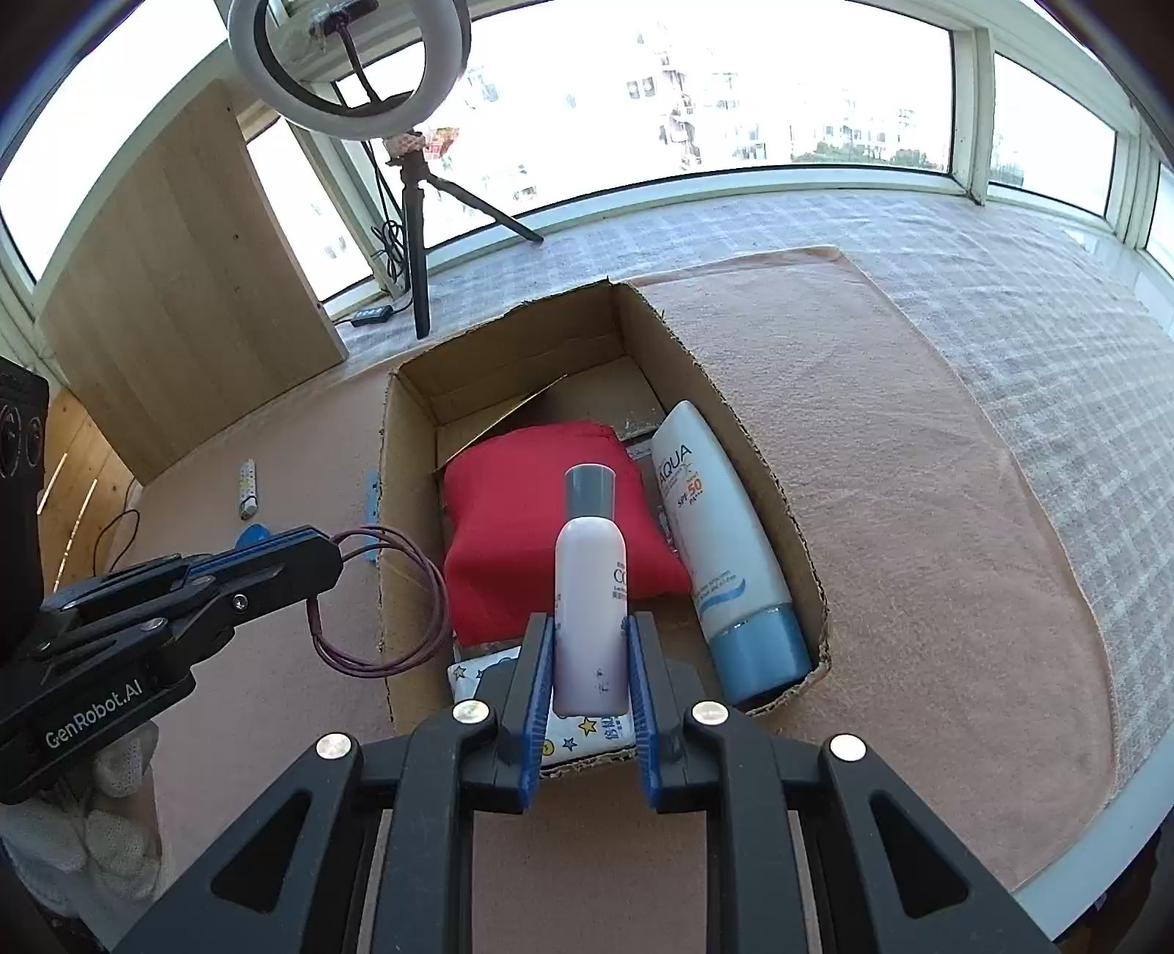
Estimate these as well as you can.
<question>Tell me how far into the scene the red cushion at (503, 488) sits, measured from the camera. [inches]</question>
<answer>around 8.4 in</answer>
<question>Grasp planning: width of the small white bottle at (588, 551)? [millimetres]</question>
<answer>around 19 mm</answer>
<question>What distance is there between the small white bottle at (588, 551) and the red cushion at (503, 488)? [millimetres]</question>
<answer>around 104 mm</answer>
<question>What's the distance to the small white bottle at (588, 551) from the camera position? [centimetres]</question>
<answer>around 12.1 cm</answer>
